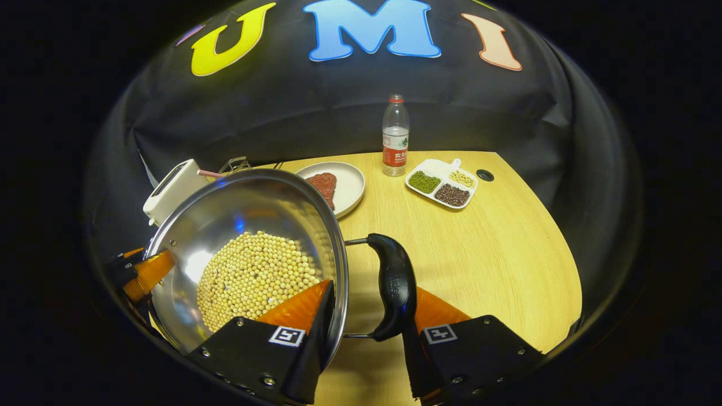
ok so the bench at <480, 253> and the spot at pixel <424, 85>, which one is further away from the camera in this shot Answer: The spot at pixel <424, 85>
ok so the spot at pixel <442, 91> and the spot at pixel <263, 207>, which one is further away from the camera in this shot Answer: The spot at pixel <442, 91>
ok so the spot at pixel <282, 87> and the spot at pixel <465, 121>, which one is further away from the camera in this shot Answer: The spot at pixel <465, 121>
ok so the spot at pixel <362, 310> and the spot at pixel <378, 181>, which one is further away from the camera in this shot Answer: The spot at pixel <378, 181>
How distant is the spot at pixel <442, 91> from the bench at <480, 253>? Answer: Approximately 47.0 cm
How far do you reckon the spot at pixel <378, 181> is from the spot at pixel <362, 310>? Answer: Approximately 33.4 cm
